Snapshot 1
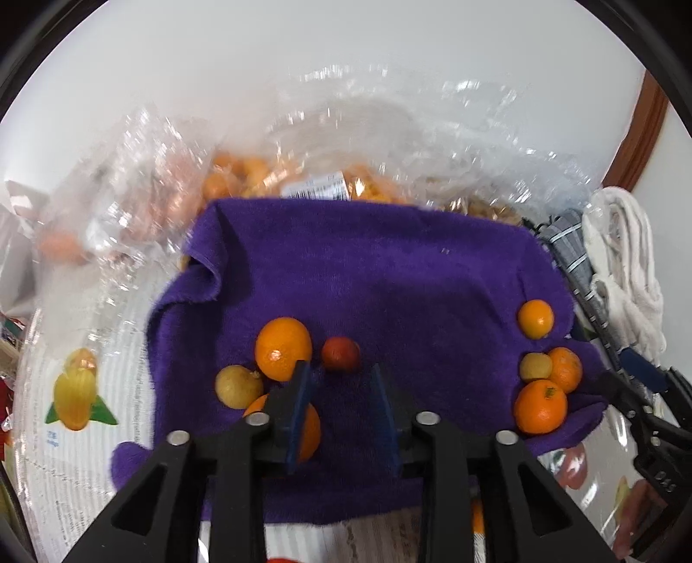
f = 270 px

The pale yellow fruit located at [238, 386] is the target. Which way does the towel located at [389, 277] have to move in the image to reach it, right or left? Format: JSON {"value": "left"}
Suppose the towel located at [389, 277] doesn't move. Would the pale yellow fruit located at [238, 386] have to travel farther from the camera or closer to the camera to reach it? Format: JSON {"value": "farther"}
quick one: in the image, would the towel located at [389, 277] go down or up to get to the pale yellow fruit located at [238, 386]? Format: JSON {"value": "down"}
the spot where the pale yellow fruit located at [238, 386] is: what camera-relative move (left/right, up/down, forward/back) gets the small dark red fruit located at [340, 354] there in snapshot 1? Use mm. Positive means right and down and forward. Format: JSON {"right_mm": -52, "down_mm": 14, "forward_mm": -21}
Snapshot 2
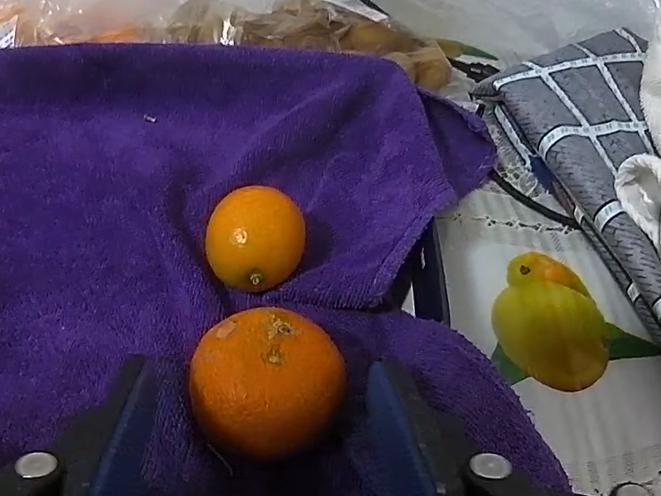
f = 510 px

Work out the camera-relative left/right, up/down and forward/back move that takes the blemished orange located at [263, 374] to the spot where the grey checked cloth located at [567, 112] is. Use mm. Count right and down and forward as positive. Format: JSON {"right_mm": 138, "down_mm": -89, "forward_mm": 78}
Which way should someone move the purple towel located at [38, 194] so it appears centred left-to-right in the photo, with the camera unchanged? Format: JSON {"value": "right"}
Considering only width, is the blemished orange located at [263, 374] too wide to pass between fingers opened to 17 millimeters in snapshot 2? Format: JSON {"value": true}
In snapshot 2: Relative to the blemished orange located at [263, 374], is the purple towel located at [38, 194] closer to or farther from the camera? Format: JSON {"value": "farther"}
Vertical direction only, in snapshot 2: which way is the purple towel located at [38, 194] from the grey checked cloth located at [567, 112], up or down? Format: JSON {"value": "down"}
